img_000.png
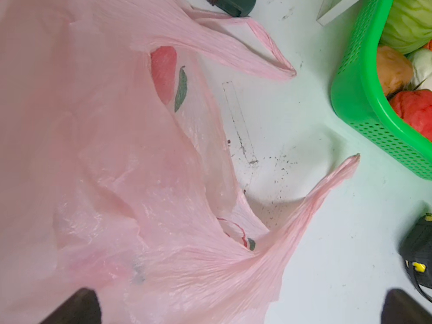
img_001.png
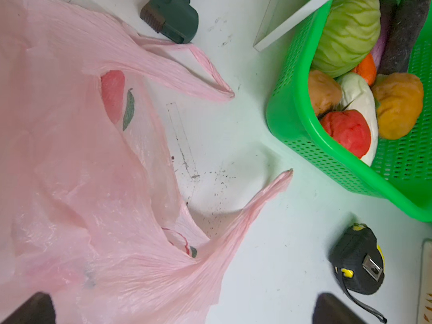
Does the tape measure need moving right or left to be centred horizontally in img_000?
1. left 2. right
1. left
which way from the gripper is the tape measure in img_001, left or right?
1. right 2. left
1. right
